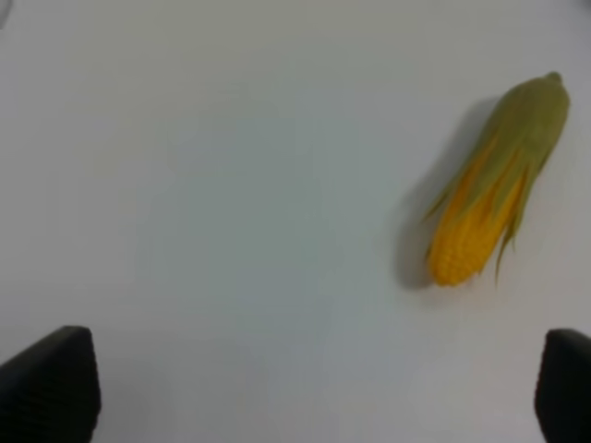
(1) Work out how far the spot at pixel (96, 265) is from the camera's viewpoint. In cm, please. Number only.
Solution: 39.0
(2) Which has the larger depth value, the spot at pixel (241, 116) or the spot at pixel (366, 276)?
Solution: spot at pixel (241, 116)
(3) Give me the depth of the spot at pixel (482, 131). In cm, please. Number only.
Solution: 42.5
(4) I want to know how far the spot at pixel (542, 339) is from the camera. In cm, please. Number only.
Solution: 37.4
